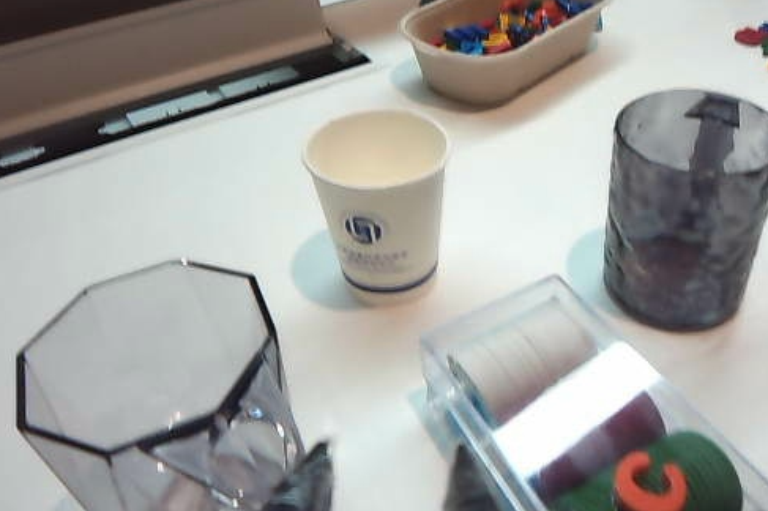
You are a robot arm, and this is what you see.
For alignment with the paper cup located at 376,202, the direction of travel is left.
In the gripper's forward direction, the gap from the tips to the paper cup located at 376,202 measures 21.9 centimeters.
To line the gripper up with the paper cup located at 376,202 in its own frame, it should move 3.1 centimeters left and 8.7 centimeters down.
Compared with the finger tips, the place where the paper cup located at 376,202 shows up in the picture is higher.
